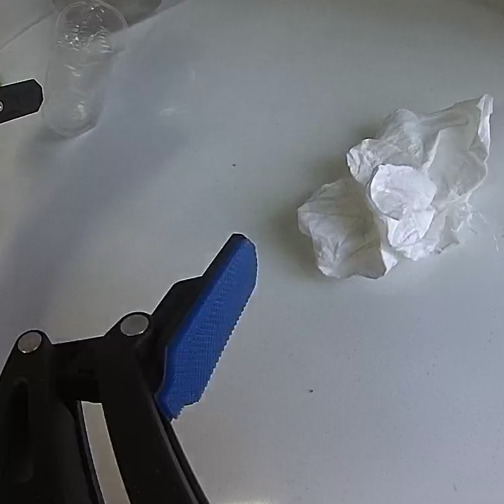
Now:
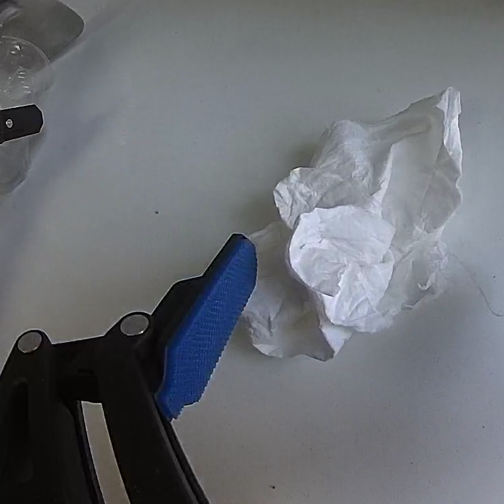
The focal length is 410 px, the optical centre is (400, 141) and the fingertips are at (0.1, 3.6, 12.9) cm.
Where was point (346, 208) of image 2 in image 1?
[406, 168]
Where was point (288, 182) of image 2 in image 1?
[359, 148]
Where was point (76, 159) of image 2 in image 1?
[150, 114]
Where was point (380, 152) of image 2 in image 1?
[429, 135]
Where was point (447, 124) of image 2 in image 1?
[482, 119]
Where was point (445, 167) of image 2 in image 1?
[476, 149]
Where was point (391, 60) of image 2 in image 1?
[439, 70]
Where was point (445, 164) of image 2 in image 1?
[477, 148]
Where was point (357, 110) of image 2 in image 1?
[412, 103]
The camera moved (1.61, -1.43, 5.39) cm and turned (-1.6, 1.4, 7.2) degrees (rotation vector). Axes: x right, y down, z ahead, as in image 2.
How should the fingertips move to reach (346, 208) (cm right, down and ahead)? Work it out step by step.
In image 1: (406, 168)
Lens distortion: small
Without the rotation = (406, 168) rotated by (1.6, -1.4, -7.2) degrees = (399, 156)
Disparity in x = 399 - 346 = 53 px
Pixels from centre = 399 - 400 = -1 px
Depth = (focal length * move right - pixels from centre * move ahead) / disparity = (410 * 1.61 - (-1) * 5.39) / 53 = (660.1 - (-5.39)) / 53 = 665.49 / 53 = 12.6 cm
Right of the camera = (x - centre x) * depth / focal length = (346 - 400) * 12.6 / 410 = -1.7 cm
Down from the camera = (y - centre y) * depth / focal length = (208 - 141) * 12.6 / 410 = 2.1 cm
From the fingertips = (right, down, depth) - fingertips = (-1.7, 2.1, 12.6) - (0.1, 3.6, 12.9) = (-1.8, -1.5, -0.3) cm
Between the fingers? maybe
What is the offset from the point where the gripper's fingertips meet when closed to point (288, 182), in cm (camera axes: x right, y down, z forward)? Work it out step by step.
In image 1: (359, 148)
Lens distortion: small
Without the rotation = (359, 148) rotated by (1.6, -1.4, -7.2) degrees = (349, 142)
Disparity in x = 349 - 288 = 61 px
Pixels from centre = 349 - 400 = -51 px
Depth = (focal length * move right - pixels from centre * move ahead) / disparity = (410 * 1.61 - (-51) * 5.39) / 61 = (660.1 - (-274.89)) / 61 = 934.99 / 61 = 15.3 cm
Right of the camera = (x - centre x) * depth / focal length = (288 - 400) * 15.3 / 410 = -4.2 cm
Down from the camera = (y - centre y) * depth / focal length = (182 - 141) * 15.3 / 410 = 1.5 cm
From the fingertips = (right, down, depth) - fingertips = (-4.2, 1.5, 15.3) - (0.1, 3.6, 12.9) = (-4.3, -2.1, 2.4) cm
Between the fingers? no
